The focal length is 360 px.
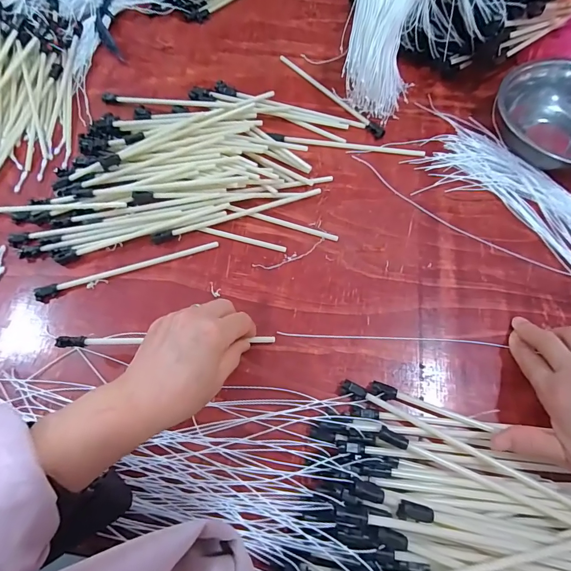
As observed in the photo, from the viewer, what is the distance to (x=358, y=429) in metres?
0.319

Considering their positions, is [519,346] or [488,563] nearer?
[488,563]

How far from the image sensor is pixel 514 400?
13.15 inches

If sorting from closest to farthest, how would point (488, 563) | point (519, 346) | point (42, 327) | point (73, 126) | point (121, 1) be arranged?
point (488, 563)
point (519, 346)
point (42, 327)
point (73, 126)
point (121, 1)

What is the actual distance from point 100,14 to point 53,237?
38.5 cm

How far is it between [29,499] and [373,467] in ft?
0.785

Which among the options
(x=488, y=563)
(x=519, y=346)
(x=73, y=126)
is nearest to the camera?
(x=488, y=563)

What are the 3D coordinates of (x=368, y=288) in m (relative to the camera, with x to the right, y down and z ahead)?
(0.089, 0.003, 0.386)

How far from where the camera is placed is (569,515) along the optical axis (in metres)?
0.283

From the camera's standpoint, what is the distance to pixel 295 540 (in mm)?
282

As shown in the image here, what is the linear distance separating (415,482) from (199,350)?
8.45 inches

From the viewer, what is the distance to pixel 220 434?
0.330 m

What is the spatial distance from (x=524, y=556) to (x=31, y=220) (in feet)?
1.866

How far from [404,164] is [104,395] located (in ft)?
1.337

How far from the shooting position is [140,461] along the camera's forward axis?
321 millimetres

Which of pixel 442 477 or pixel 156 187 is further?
pixel 156 187

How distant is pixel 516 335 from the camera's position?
0.355 metres

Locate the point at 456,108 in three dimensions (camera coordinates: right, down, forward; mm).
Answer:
(231, -238, 484)

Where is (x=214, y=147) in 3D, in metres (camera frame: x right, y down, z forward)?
(-0.085, -0.166, 0.430)

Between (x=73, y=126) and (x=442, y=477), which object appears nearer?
(x=442, y=477)

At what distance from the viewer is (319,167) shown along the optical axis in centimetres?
45.0

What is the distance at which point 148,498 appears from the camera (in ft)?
1.021

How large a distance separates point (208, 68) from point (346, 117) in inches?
8.75
